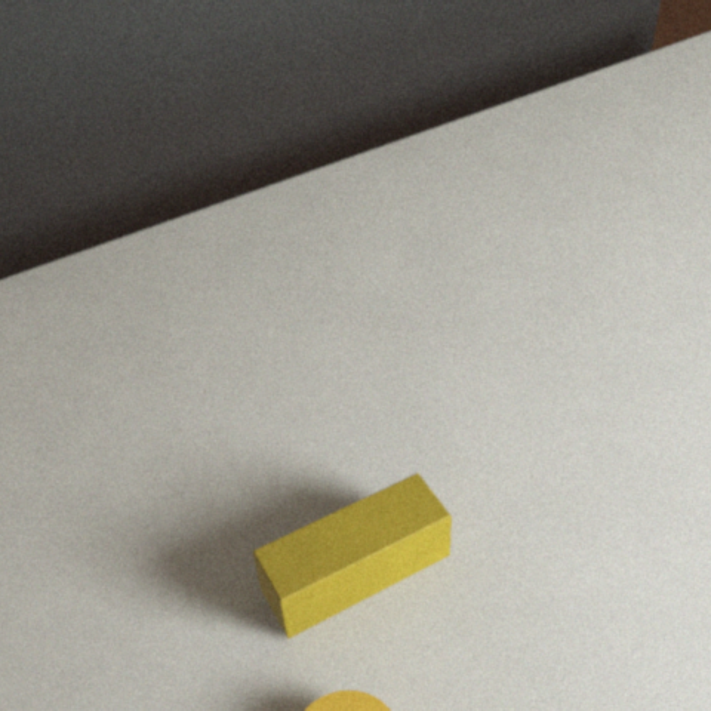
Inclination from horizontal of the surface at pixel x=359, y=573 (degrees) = 90°
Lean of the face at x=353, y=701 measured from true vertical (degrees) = 90°
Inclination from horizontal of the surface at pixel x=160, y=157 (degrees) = 90°
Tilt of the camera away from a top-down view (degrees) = 45°
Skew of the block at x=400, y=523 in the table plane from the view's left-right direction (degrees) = 29°
